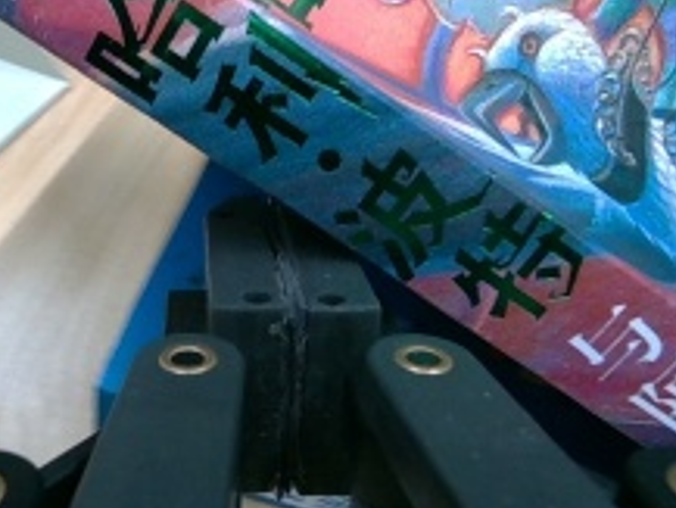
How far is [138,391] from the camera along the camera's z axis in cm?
6.7

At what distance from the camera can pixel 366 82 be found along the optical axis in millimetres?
90

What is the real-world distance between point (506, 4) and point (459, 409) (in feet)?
0.256

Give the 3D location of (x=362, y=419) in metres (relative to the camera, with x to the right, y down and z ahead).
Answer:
(0.003, 0.020, 0.082)

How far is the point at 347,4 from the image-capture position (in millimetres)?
105

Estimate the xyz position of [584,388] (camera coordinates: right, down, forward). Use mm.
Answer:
(34, 19, 103)

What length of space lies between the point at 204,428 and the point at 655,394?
0.227 feet

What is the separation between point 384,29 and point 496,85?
0.021 m

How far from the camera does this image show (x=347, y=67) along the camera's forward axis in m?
0.093

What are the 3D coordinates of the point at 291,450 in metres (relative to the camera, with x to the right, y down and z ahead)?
(-0.006, 0.026, 0.090)

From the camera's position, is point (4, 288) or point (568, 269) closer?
point (568, 269)

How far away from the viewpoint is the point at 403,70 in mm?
107

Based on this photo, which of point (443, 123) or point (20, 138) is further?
point (20, 138)

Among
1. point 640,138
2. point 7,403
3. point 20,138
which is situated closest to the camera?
point 640,138

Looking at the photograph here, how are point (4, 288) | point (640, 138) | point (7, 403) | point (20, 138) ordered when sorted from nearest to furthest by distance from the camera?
point (640, 138), point (7, 403), point (4, 288), point (20, 138)

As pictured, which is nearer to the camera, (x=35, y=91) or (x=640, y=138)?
(x=640, y=138)

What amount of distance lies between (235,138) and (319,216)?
1.6cm

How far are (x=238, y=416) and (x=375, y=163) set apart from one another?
4.2cm

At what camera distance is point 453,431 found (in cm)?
6.7

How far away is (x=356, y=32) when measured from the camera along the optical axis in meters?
0.105

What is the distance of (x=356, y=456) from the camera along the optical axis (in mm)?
85

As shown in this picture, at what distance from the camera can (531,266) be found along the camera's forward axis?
0.098 meters

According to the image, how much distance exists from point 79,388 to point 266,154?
0.125 meters
